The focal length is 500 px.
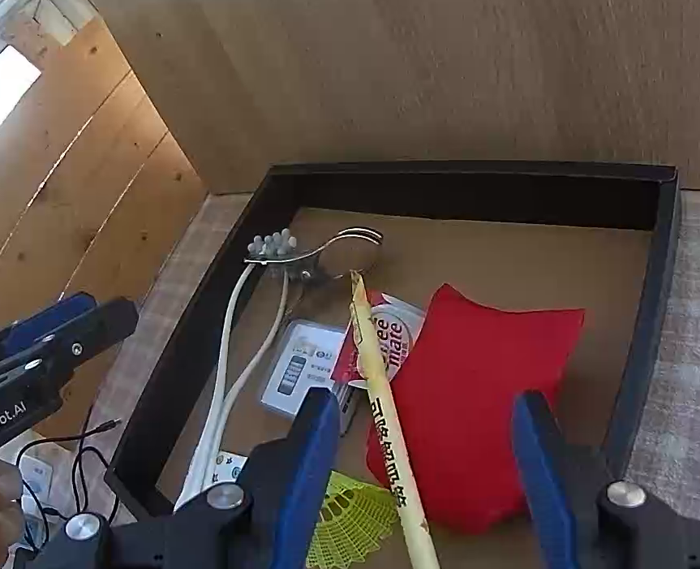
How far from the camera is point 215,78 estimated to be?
43.7cm

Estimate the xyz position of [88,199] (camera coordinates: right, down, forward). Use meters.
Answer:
(-0.314, -0.096, 0.528)

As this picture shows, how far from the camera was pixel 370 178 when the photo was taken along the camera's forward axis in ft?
1.251

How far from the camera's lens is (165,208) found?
1.930ft

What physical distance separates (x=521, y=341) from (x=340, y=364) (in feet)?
0.397

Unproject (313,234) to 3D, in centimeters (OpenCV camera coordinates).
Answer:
(-3.3, -4.5, 44.9)

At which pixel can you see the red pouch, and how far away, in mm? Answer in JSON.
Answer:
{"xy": [471, 378], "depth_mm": 244}

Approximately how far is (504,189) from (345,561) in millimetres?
254

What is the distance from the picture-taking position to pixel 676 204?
0.223m

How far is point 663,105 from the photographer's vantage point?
237mm

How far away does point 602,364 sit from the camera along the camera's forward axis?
0.248m

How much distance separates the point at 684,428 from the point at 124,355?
0.547 metres

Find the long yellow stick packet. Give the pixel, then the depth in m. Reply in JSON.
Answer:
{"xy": [403, 468], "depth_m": 0.226}

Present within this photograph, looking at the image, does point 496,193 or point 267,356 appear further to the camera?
point 267,356

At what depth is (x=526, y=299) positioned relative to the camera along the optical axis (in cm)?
29.8

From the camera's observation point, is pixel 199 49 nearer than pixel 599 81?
No

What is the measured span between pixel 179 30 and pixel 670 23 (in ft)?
1.340

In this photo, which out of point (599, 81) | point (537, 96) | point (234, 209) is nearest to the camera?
point (599, 81)

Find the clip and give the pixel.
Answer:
(341, 249)

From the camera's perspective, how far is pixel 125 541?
76 millimetres
